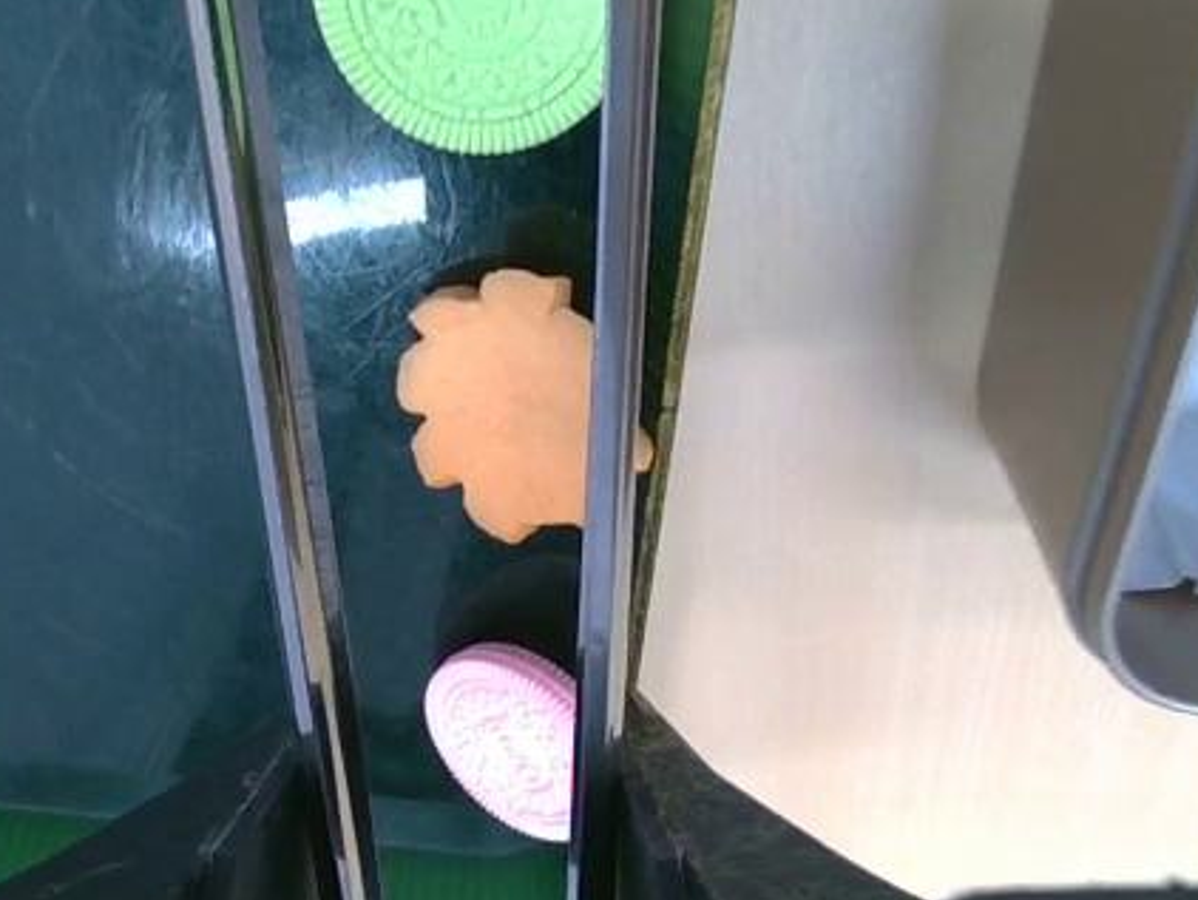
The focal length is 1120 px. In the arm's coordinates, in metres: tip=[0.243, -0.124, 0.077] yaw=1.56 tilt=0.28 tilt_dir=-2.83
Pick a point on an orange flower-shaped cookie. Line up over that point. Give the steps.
Orange flower-shaped cookie: pixel (498, 364)
Going straight down, the gripper lands at: (502, 542)
Error right in the image ≈ -0.001 m
Error up in the image ≈ 0.028 m
Image right, in the arm's axes = (cos(yaw), sin(yaw)) = (cos(1.56), sin(1.56)) = (0.011, 1.000)
Image up, in the arm's axes = (-sin(yaw), cos(yaw)) = (-1.000, 0.011)
Move = error right × image right + error up × image up = -0.001 × (0.011, 1.000) + 0.028 × (-1.000, 0.011) = (-0.028, -0.001) m
Target = tip + move = (0.243, -0.124) + (-0.028, -0.001) = (0.215, -0.125) m
Length of the move = √((-0.028)² + (-0.001)²) = 0.028 m
Lined up before moving (within 0.02 m)? 0.028 ≥ 0.02, so no
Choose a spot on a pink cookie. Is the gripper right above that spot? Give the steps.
Pink cookie: pixel (498, 699)
Going straight down, the gripper lands at: (502, 542)
Error right in the image ≈ -0.003 m
Error up in the image ≈ -0.042 m
Image right, in the arm's axes = (cos(yaw), sin(yaw)) = (cos(1.56), sin(1.56)) = (0.011, 1.000)
Image up, in the arm's axes = (-sin(yaw), cos(yaw)) = (-1.000, 0.011)
Move = error right × image right + error up × image up = -0.003 × (0.011, 1.000) + (-0.042) × (-1.000, 0.011) = (0.042, -0.003) m
Target = tip + move = (0.243, -0.124) + (0.042, -0.003) = (0.285, -0.127) m
Length of the move = √(0.042² + (-0.003)²) = 0.042 m
Lined up (within 0.02 m)? 0.042 ≥ 0.02, so no
